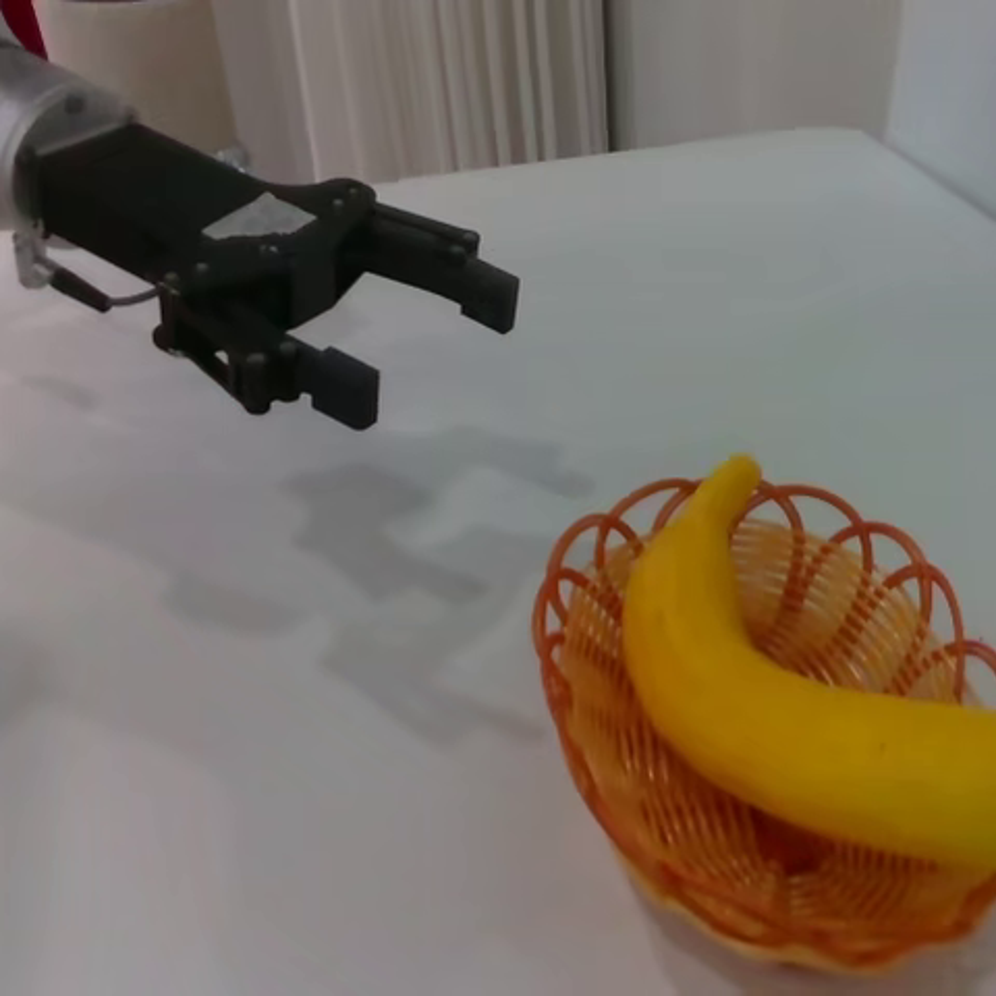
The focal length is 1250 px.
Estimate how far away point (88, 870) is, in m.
0.340
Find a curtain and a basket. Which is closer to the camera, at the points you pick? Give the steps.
Curtain: at (434, 84), depth ≈ 142.7 cm
Basket: at (625, 799), depth ≈ 34.4 cm
Compare the depths: 34.4 < 142.7
Answer: basket
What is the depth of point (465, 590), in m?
0.436
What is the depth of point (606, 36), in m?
1.437
